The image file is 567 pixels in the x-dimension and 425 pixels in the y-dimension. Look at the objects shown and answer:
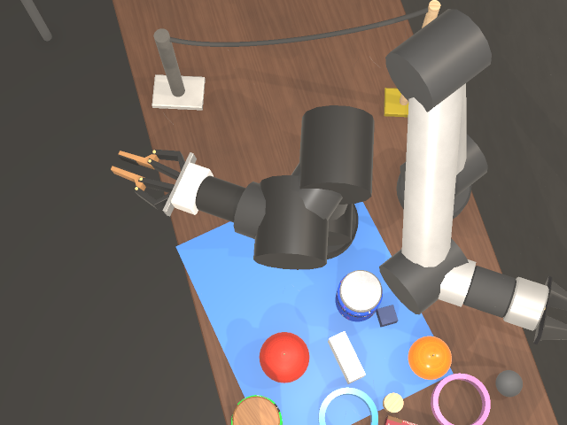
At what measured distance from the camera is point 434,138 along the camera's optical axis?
1.186 meters

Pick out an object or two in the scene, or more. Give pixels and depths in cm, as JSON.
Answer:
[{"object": "jar", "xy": [359, 296], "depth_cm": 137.1}, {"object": "cylinder", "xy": [392, 403], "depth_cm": 139.3}]

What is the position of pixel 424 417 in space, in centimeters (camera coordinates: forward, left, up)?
(141.3, -23.1, -33.5)

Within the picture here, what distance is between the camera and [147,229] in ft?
8.131

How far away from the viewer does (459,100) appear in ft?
3.846

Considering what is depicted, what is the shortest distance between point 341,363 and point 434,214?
1.001 feet

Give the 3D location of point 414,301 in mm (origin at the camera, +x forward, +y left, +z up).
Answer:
(1301, -196, -134)

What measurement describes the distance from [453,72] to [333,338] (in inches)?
19.54

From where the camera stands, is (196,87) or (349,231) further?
(196,87)

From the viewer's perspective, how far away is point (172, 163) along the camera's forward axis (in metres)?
1.536

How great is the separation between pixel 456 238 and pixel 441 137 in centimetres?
35.2

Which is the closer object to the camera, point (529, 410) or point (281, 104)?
point (529, 410)

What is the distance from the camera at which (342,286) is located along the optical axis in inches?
54.17

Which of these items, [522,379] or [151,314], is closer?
[522,379]

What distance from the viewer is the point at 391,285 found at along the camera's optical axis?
1361 mm

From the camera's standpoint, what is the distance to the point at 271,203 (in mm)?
1140

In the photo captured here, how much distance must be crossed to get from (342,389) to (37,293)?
1295mm

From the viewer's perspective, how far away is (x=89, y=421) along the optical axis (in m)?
2.333
